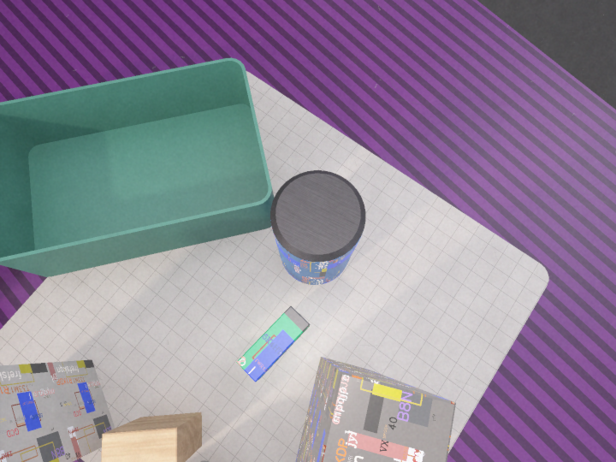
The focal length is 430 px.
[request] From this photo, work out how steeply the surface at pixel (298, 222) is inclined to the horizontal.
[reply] 0°
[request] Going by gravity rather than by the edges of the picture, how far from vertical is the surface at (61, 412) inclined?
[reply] 0°
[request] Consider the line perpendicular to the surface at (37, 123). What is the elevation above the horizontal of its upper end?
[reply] 0°
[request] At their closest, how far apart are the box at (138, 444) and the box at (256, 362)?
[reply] 54 millimeters
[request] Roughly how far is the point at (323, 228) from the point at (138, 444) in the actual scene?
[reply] 197 millimeters
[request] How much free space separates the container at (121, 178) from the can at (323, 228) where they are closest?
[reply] 15 millimeters
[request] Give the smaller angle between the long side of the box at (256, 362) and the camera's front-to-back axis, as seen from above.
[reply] 43°
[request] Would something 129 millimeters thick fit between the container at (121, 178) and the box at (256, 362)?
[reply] no
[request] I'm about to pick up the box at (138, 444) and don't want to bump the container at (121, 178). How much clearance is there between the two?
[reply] 141 millimeters
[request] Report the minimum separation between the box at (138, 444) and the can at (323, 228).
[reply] 140 millimeters
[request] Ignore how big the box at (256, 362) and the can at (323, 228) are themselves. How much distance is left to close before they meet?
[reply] 26 millimeters
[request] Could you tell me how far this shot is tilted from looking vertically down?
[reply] 15°
